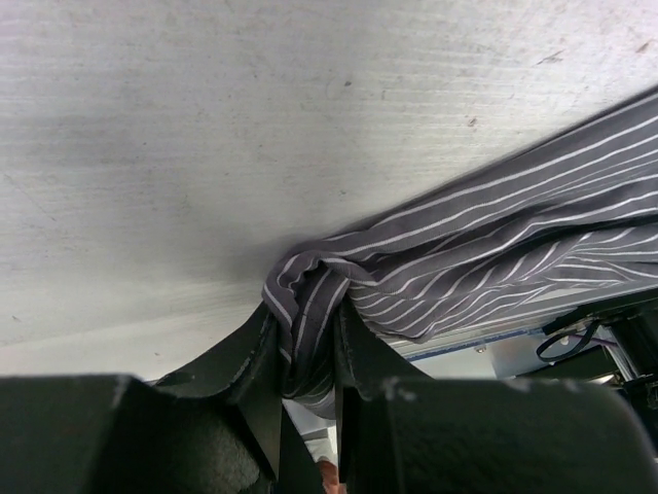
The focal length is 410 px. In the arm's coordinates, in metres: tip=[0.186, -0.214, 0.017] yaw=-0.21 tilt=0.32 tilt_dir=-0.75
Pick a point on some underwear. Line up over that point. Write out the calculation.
Underwear: pixel (494, 237)
Going straight down, the gripper lands at: (313, 298)
Offset right in the picture ≈ 0.066 m
Offset up in the picture ≈ 0.016 m
Picture right, in the arm's axes = (cos(yaw), sin(yaw)) = (cos(-0.21), sin(-0.21)) = (0.978, -0.208)
Picture up, in the arm's axes = (-sin(yaw), cos(yaw)) = (0.208, 0.978)
Move = offset right · picture right + offset up · picture up = 0.066 · (0.978, -0.208) + 0.016 · (0.208, 0.978) = (0.068, 0.002) m
Target = tip + move = (0.186, -0.214) + (0.068, 0.002) = (0.254, -0.212) m
Distance to move = √(0.068² + 0.002²) = 0.068 m
Already lined up (within 0.02 m)? 0.068 ≥ 0.02, so no
